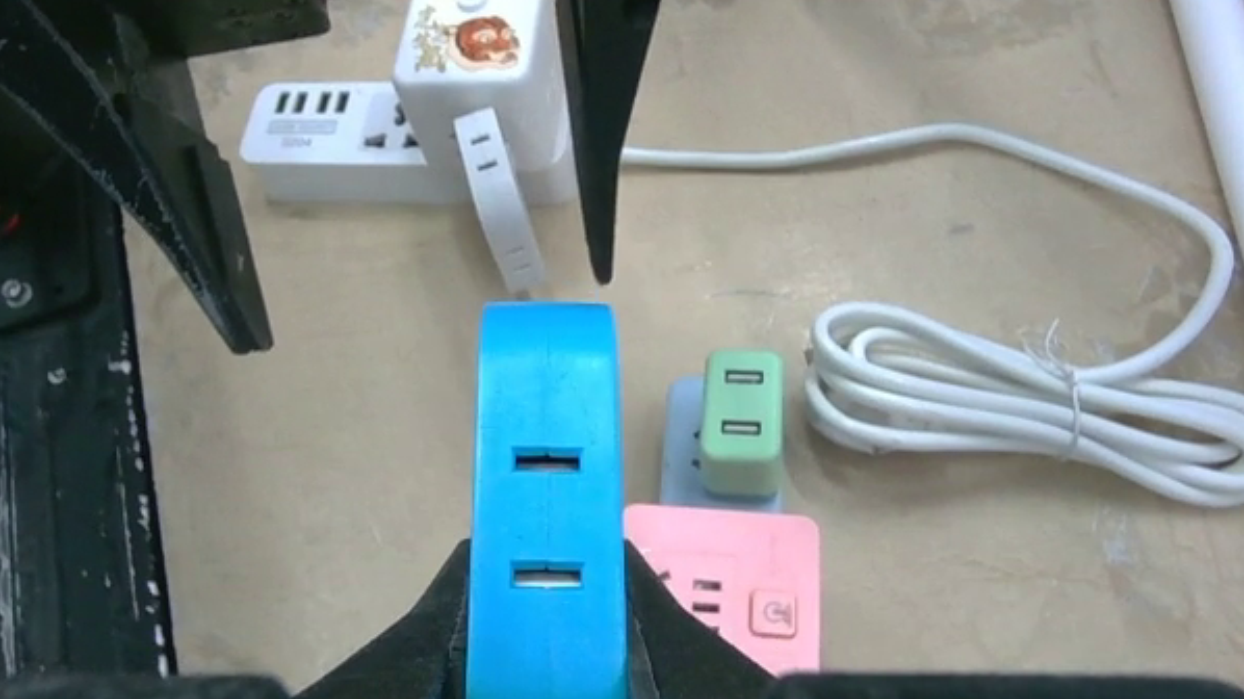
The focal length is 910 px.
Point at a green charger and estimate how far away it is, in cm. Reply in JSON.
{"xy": [743, 373], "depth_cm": 29.8}
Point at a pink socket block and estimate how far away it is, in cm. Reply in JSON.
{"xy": [731, 556], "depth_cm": 26.0}
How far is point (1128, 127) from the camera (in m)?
0.396
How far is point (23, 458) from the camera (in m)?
0.404
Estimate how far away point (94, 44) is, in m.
0.181
